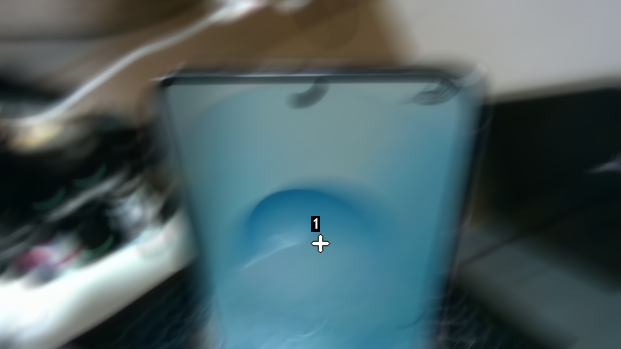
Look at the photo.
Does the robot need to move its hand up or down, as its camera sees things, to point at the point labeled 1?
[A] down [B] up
[B] up
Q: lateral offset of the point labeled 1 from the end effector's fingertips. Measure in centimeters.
Right 0.3 centimeters.
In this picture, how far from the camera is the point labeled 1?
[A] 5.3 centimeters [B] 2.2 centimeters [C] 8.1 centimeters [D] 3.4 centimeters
[C] 8.1 centimeters
